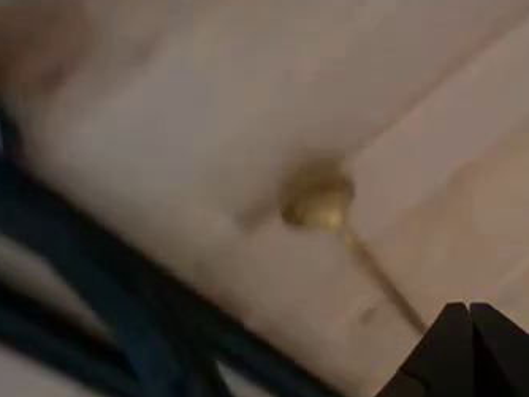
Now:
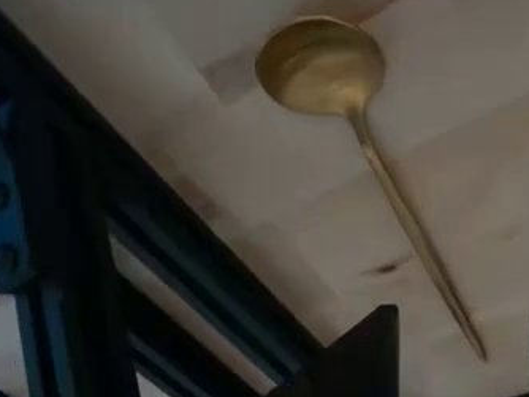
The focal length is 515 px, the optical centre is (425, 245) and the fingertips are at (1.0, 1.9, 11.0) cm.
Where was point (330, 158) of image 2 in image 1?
[324, 255]
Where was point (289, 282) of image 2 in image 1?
[299, 344]
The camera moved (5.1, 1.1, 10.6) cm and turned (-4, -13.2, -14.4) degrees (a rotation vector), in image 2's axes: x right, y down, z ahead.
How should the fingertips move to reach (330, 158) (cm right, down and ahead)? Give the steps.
In image 1: (324, 255)
Lens distortion: small
Without the rotation = (324, 255) rotated by (4, 13.2, 14.4) degrees = (448, 209)
Shift in x = 448 - 330 = 118 px
Pixels from centre = 448 - 425 = 23 px
Depth = (focal length * move right - pixels from centre * move ahead) / shift = (515 * 5.1 - 23 * 10.6) / 118 = (2626.5 - 243.8) / 118 = 2382.7 / 118 = 20.2 cm
Right of the camera = (x - centre x) * depth / focal length = (330 - 425) * 20.2 / 515 = -3.7 cm
Down from the camera = (y - centre y) * depth / focal length = (158 - 245) * 20.2 / 515 = -3.4 cm
From the fingertips = (right, down, depth) - fingertips = (-3.7, -3.4, 20.2) - (1.0, 1.9, 11.0) = (-4.7, -5.3, 9.2) cm
Is that point where the fingertips would close? no
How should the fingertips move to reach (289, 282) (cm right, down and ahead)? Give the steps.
In image 1: (299, 344)
Lens distortion: small
Without the rotation = (299, 344) rotated by (4, 13.2, 14.4) degrees = (404, 286)
Shift in x = 404 - 289 = 115 px
Pixels from centre = 404 - 425 = -21 px
Depth = (focal length * move right - pixels from centre * move ahead) / shift = (515 * 5.1 - (-21) * 10.6) / 115 = (2626.5 - (-222.6)) / 115 = 2849.1 / 115 = 24.8 cm
Right of the camera = (x - centre x) * depth / focal length = (289 - 425) * 24.8 / 515 = -6.5 cm
Down from the camera = (y - centre y) * depth / focal length = (282 - 245) * 24.8 / 515 = 1.8 cm
From the fingertips = (right, down, depth) - fingertips = (-6.5, 1.8, 24.8) - (1.0, 1.9, 11.0) = (-7.5, -0.1, 13.8) cm
Is that point where the fingertips would close? no
